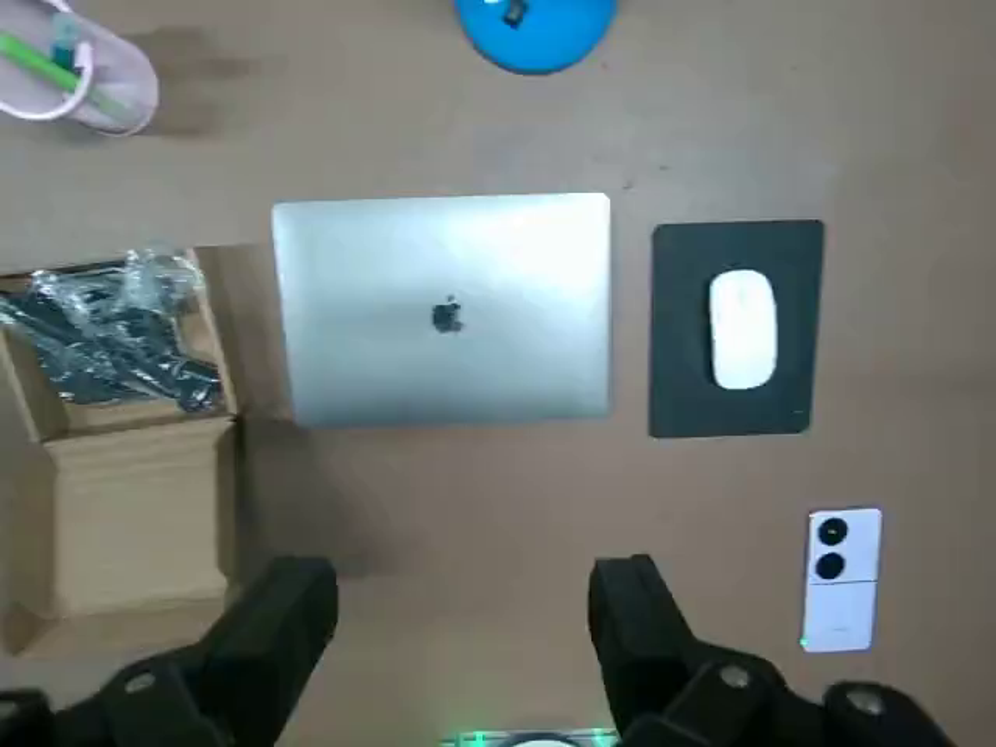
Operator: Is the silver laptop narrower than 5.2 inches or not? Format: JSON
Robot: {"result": false}
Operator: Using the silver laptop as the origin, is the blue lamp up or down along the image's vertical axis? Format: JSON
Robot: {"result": "up"}
